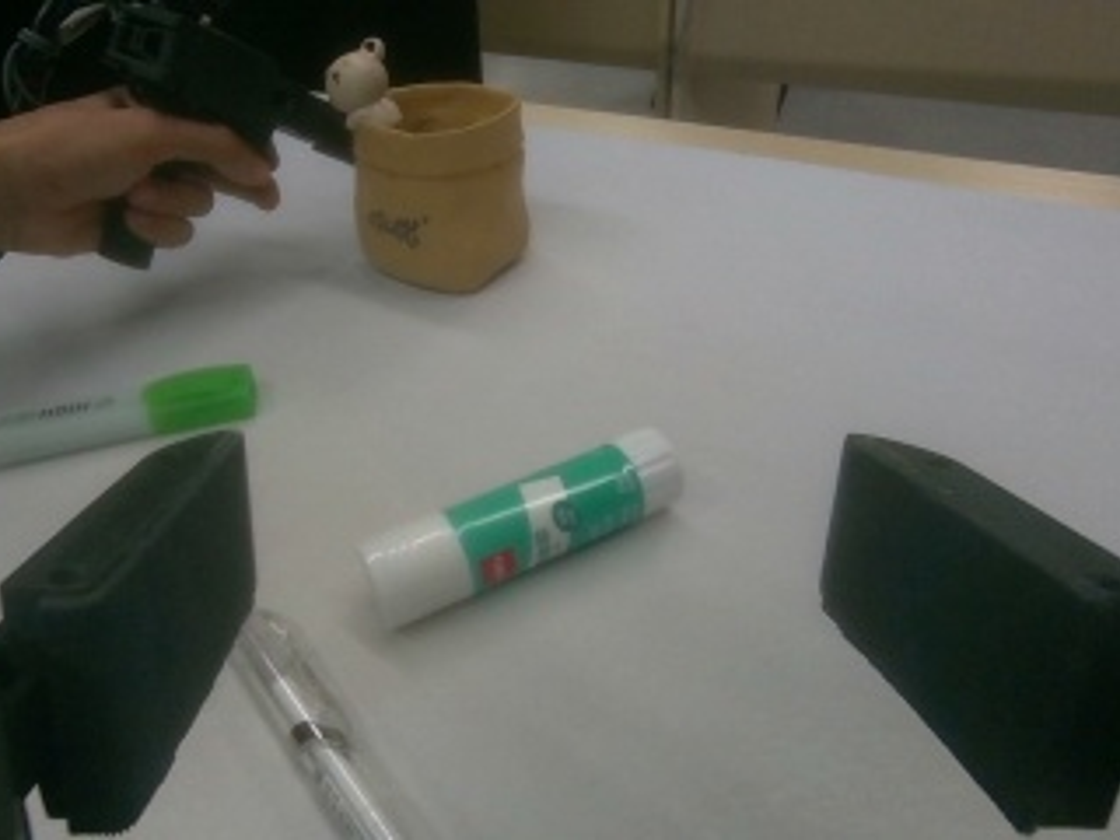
**The green-and-white glue stick — how wide is it in reality? (Unit: mm) Answer in JSON.**
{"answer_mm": 26}

**how long is the green-and-white glue stick actually, not in the image
(Unit: mm) Answer in JSON.**
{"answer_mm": 94}

**Tell me the distance from the viewpoint to the green-and-white glue stick. (Unit: mm) Answer in JSON.**
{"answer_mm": 212}

